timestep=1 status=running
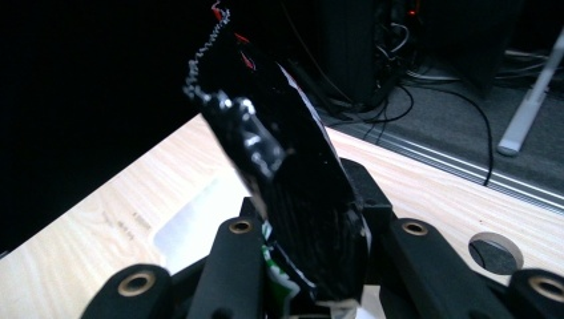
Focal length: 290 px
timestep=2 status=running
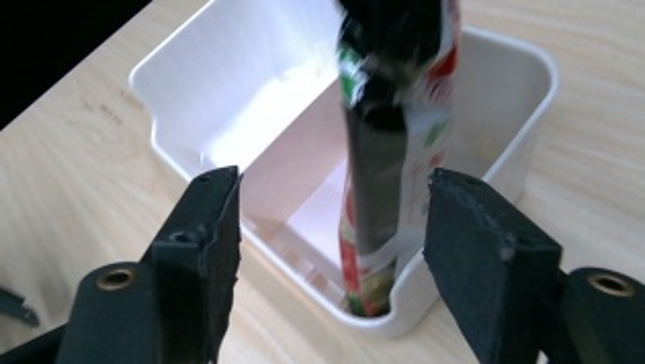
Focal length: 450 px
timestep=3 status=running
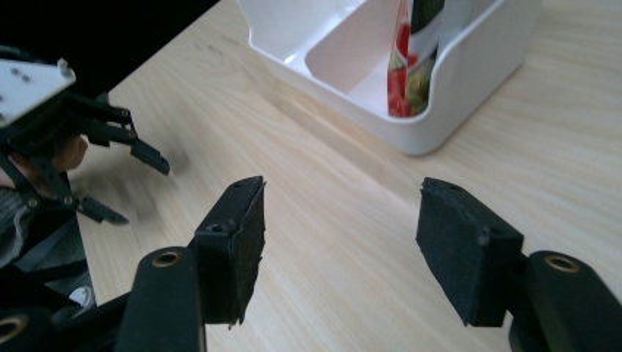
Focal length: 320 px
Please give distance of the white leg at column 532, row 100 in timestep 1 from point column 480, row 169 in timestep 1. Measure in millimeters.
The distance is about 420 mm.
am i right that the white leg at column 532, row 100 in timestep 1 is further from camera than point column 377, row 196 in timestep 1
Yes.
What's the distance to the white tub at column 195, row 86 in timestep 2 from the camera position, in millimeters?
I'd say 327 mm.
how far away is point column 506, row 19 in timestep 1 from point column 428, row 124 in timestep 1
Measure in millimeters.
Best guess: 451 mm.
